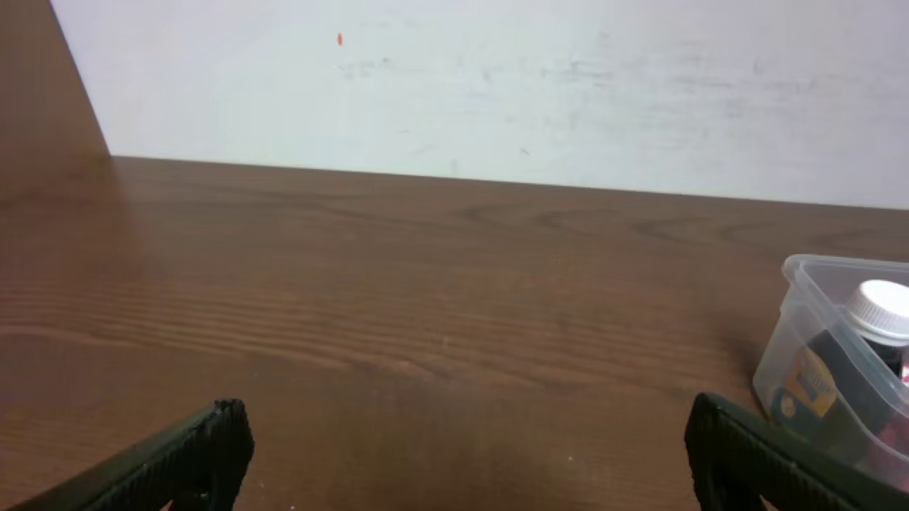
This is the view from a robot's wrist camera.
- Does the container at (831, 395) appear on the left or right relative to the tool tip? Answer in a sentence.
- In this image, the container sits on the gripper's right.
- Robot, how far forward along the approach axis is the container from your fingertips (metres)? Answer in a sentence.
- Along where the gripper points, the separation between its tips and the container is 0.114 metres.
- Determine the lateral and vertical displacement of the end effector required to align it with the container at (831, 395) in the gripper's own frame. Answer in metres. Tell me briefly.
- You'd move 0.198 metres right and 0.100 metres down.
